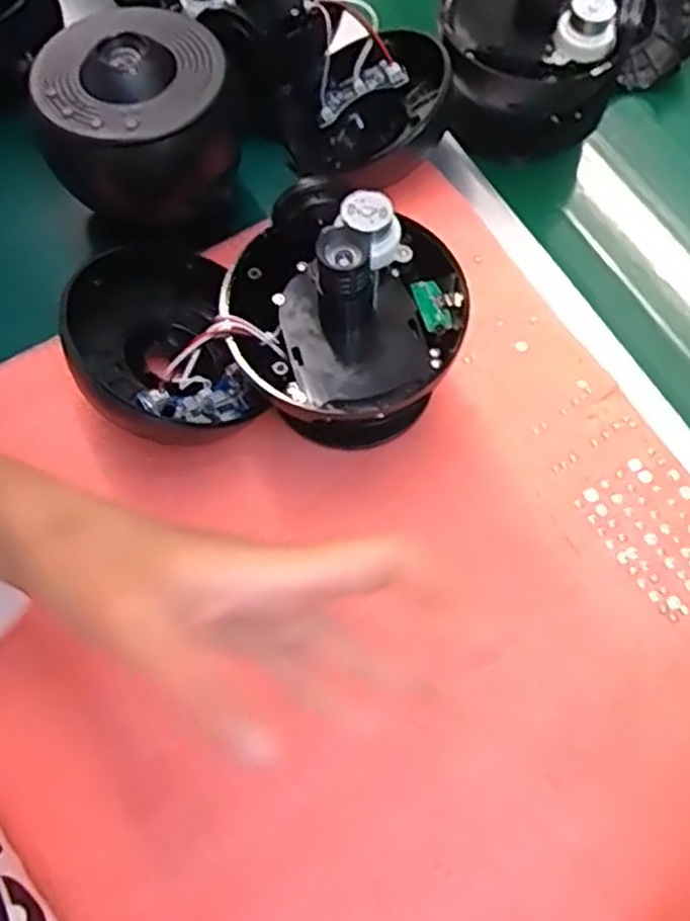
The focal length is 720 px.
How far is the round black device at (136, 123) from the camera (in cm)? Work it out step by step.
Opposite edges: (136, 6), (136, 230)
Actual span ≈ 13.1 cm
Span in pixels = 230 − 6 = 224 px
Distance = focal length × actual span / span in pixels = 720 × 13.1 / 224 = 42.1 cm
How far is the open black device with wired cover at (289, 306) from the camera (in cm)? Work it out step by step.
Opposite edges: (58, 311), (468, 311)
Actual span ≈ 21.1 cm
Span in pixels = 468 − 58 = 410 px
Distance = focal length × actual span / span in pixels = 720 × 21.1 / 410 = 37.1 cm
